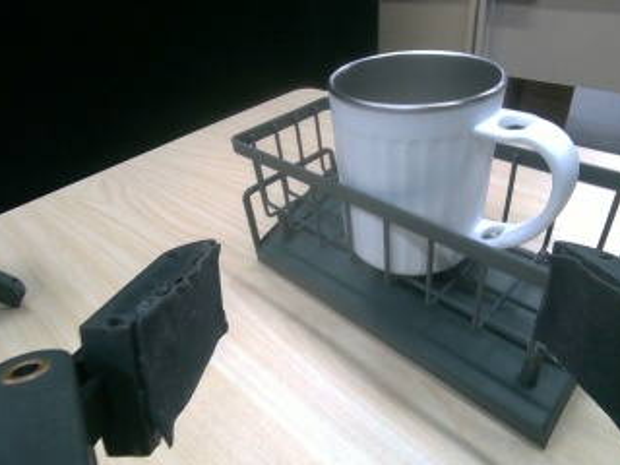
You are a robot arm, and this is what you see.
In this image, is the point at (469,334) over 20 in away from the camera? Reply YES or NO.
NO
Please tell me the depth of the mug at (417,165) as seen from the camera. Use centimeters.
That's 18.5 cm.
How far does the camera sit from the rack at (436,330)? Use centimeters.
23.7 cm or so.
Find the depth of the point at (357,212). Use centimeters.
I'd say 22.2 cm.
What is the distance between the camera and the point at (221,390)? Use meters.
Looks like 0.248 m.
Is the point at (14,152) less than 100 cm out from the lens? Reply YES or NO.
YES
